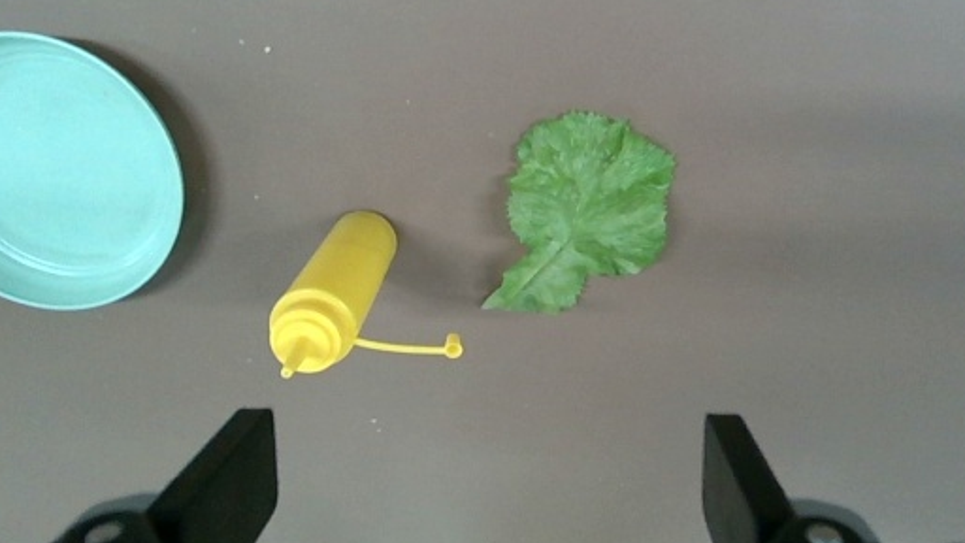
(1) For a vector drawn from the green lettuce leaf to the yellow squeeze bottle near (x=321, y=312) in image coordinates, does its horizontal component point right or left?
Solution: Left.
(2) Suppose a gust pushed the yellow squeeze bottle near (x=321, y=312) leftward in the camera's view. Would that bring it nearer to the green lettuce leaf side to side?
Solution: No.
